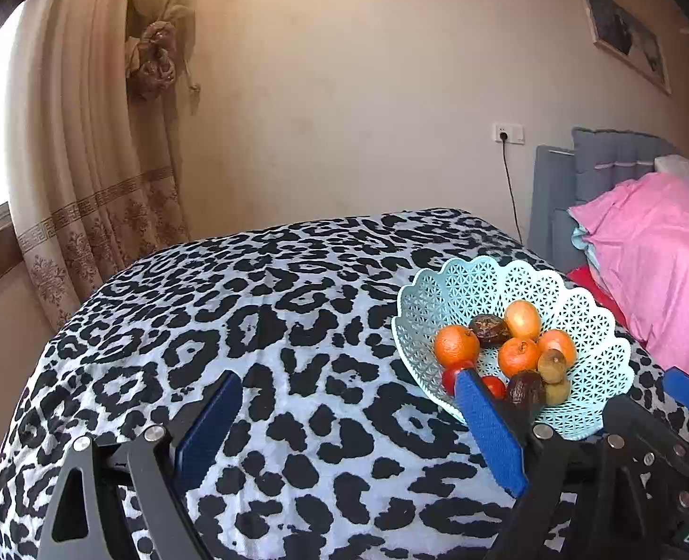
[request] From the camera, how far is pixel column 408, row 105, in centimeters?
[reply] The depth is 104.0 cm.
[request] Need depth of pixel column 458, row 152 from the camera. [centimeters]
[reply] Depth: 112.9 cm.
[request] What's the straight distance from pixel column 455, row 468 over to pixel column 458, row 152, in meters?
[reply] About 1.268 m apart.
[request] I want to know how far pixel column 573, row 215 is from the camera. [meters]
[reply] 0.966 m from the camera.
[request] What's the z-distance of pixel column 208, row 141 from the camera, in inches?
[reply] Looks like 42.3 in.
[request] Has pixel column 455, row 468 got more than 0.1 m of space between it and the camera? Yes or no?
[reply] Yes.
